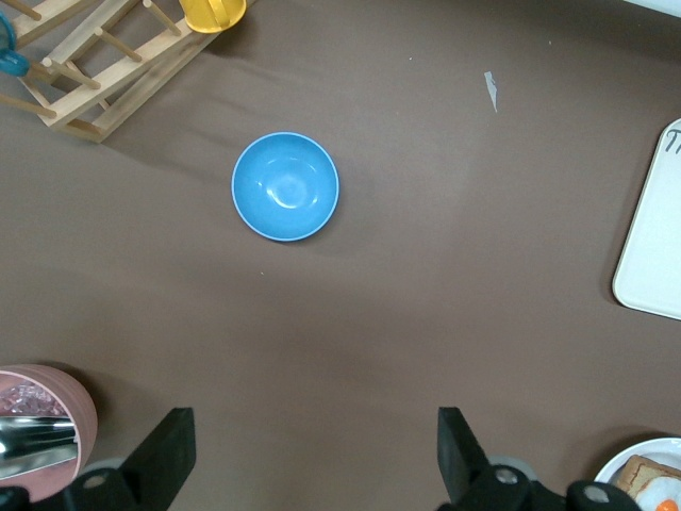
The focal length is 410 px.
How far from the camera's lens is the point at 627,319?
0.58 m

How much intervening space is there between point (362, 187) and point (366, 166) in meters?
0.03

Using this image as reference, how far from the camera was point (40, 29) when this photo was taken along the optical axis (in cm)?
47.8

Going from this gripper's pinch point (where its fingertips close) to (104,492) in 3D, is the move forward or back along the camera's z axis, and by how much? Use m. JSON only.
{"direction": "back", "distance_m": 0.065}

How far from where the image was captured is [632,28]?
534mm

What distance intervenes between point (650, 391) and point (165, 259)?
0.72 metres

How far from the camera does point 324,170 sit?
0.53m

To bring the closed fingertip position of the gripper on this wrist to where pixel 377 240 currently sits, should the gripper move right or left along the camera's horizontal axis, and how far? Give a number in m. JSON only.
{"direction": "right", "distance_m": 0.057}

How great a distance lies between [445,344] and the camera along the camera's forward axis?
23.16 inches

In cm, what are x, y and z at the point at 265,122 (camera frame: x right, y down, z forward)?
(-10.6, -18.5, 55.4)

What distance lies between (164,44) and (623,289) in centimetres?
67.8

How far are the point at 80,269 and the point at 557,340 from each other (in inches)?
27.02

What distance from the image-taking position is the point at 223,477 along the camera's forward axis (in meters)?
0.62

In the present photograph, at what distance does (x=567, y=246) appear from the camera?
1.867 ft

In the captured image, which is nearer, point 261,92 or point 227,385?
point 261,92

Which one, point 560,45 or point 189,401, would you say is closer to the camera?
point 560,45

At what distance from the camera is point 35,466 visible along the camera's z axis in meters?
0.56

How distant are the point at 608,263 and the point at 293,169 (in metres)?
0.45

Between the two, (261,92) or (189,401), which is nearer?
(261,92)

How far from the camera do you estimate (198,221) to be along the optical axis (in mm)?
571

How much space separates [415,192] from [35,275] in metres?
0.55

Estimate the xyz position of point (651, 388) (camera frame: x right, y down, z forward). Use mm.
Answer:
(446, 185, 591)

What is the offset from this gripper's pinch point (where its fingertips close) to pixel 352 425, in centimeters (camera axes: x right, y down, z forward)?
(2.3, 18.0, 44.0)

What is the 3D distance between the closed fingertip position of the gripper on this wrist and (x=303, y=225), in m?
0.40

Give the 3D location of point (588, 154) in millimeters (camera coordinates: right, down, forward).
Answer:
(332, -143, 554)
